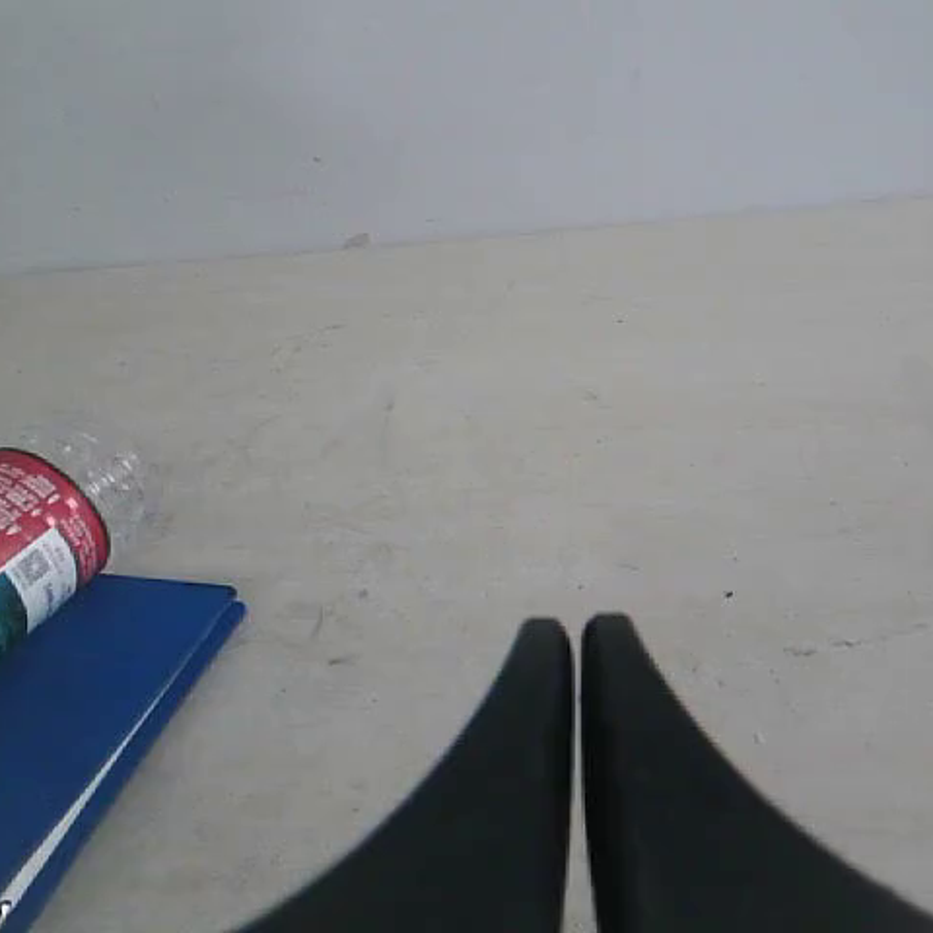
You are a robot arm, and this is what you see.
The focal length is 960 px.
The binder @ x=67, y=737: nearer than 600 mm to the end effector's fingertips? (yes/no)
yes
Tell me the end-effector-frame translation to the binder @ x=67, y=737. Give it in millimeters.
left 174 mm, down 142 mm, forward 174 mm
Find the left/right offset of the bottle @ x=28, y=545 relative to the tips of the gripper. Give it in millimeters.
left 201 mm
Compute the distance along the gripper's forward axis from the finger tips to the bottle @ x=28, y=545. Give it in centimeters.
roughly 22.0 cm
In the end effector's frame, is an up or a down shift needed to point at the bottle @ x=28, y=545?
down
